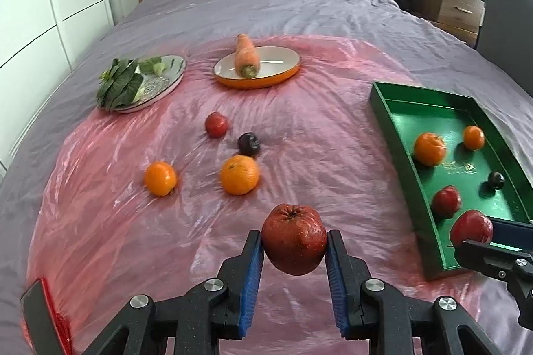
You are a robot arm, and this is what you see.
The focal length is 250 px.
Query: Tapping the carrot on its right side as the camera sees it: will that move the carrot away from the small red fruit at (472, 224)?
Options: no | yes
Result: yes
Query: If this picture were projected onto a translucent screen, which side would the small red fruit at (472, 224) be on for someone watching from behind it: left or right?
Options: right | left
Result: left
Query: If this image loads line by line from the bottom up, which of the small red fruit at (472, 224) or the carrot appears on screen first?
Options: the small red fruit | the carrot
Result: the small red fruit
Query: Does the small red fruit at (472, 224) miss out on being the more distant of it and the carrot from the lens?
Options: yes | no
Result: yes
